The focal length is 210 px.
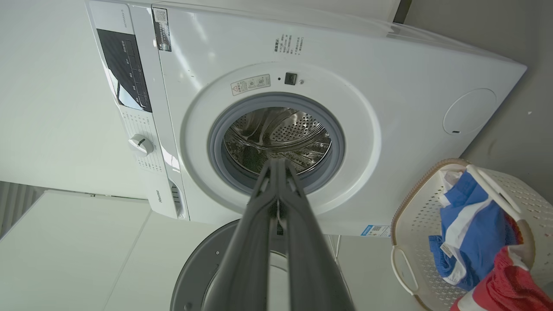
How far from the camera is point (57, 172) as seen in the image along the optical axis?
1.46 metres

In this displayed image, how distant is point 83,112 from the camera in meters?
1.15

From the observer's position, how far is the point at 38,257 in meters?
1.18

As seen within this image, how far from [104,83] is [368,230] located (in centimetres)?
132.2

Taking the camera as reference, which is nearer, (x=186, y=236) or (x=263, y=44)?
(x=263, y=44)

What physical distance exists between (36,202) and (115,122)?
1.05 m

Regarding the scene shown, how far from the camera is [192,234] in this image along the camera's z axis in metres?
1.43

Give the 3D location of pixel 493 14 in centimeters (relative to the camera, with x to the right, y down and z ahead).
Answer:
(52.7, -33.6, 48.2)

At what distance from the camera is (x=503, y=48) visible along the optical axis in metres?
0.46

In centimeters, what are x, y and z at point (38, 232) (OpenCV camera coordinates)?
(-150.9, 50.2, 129.5)

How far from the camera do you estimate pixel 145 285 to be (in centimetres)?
115.6

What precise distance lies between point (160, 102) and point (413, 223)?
0.68 m

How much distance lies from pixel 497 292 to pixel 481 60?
387 millimetres

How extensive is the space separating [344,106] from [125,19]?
427 mm

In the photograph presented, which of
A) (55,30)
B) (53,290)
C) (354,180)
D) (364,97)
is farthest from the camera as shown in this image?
(53,290)

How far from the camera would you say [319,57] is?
373mm

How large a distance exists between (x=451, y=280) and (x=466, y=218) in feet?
0.46

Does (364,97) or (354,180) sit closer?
(364,97)

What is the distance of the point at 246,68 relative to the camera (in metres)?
0.40

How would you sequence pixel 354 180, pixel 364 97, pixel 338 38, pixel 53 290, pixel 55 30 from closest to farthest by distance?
1. pixel 338 38
2. pixel 364 97
3. pixel 354 180
4. pixel 55 30
5. pixel 53 290

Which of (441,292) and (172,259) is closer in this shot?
(441,292)

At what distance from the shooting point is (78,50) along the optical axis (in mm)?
936

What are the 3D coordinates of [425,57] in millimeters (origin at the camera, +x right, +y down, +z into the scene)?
(269, -172, 374)
